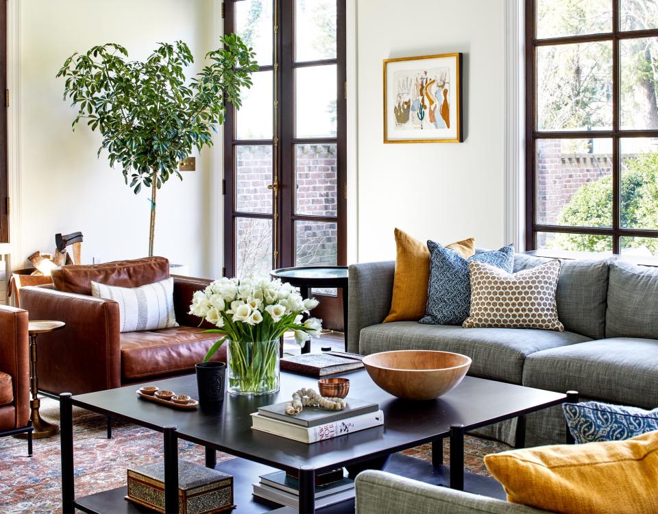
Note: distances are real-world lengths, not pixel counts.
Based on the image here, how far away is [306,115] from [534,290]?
3112 mm

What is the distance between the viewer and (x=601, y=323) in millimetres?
4141

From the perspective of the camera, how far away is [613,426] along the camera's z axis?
158 centimetres

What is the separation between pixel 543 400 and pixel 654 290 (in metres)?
1.39

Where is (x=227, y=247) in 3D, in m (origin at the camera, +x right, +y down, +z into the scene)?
(-0.87, -0.08, 7.42)

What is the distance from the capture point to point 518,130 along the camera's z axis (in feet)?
18.0

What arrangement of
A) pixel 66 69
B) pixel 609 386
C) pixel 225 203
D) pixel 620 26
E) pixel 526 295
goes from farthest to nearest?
pixel 225 203 > pixel 66 69 > pixel 620 26 > pixel 526 295 > pixel 609 386

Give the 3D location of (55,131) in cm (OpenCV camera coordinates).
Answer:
(-199, -92, 629)

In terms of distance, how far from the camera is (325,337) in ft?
21.2

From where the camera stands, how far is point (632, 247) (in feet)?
16.8

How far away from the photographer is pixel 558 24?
536 cm

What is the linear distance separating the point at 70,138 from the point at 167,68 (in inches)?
35.3

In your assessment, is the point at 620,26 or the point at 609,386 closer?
the point at 609,386

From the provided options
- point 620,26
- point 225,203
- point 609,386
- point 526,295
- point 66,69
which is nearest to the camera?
point 609,386

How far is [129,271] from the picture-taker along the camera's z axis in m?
4.69

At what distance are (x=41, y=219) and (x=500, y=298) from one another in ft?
11.8

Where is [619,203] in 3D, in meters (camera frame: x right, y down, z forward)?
(1.73, -0.32, 5.14)

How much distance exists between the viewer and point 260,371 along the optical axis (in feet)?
9.60

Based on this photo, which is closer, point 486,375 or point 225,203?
point 486,375

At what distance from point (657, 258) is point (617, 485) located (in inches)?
154

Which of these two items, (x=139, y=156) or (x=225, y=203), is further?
(x=225, y=203)

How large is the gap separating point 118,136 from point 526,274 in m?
3.24

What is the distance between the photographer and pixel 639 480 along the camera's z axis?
135cm
